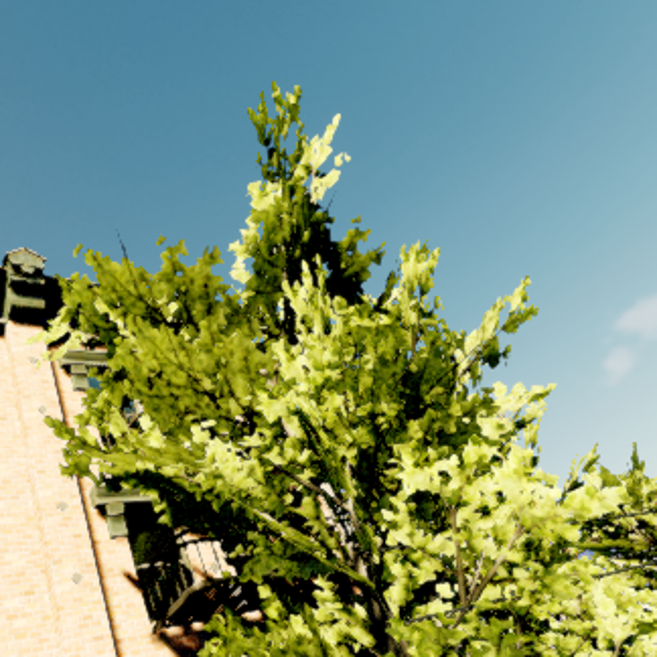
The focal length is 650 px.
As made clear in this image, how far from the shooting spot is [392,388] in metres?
6.42

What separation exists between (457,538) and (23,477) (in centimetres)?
730

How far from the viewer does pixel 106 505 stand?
10.1 meters

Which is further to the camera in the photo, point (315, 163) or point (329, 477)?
point (315, 163)

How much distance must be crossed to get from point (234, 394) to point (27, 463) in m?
4.97

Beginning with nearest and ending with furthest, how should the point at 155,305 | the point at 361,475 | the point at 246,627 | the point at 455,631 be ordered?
the point at 455,631, the point at 361,475, the point at 246,627, the point at 155,305

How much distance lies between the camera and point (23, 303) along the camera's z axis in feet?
38.1

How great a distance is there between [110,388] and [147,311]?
44.4 inches

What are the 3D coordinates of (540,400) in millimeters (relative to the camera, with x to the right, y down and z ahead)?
(2838, 974, 9626)

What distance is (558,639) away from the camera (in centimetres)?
591

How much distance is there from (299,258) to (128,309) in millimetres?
2206

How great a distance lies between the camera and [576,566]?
500 cm

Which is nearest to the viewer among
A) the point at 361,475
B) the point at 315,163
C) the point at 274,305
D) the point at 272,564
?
the point at 272,564

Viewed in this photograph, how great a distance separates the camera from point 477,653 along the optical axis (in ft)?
15.5

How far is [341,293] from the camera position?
875 centimetres

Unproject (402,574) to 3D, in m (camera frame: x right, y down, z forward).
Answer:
(0.74, 2.67, 7.41)

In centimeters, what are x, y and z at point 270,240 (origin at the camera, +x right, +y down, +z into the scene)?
(-75, -109, 791)

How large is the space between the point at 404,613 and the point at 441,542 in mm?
2330

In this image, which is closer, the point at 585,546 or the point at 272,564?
the point at 272,564

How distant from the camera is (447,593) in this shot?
7381 millimetres

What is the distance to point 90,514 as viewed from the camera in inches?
394

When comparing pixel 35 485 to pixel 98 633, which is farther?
pixel 35 485

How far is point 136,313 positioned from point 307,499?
3.18 m
